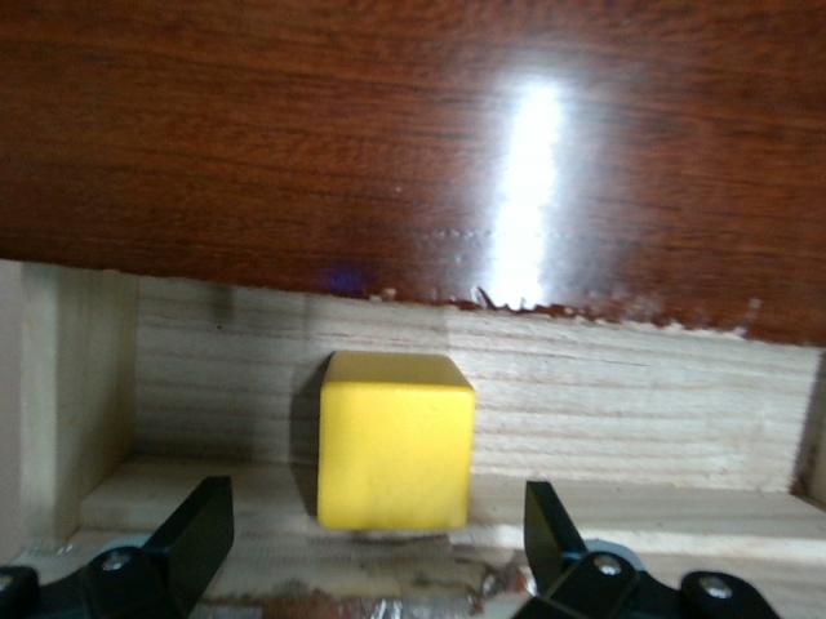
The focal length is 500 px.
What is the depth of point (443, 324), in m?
0.21
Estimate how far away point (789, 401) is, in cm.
23.5
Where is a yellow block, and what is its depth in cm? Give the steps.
Position in the image: (396, 412)
Edges: (321, 439), (472, 444)
Span in pixels = sqrt((472 - 321)^2 + (444 - 439)^2) = 151 px
Actual span: about 5.0 cm
Distance = focal length * actual span / span in pixels = 500 * 5.0 / 151 = 16.6 cm
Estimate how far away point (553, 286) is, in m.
0.12
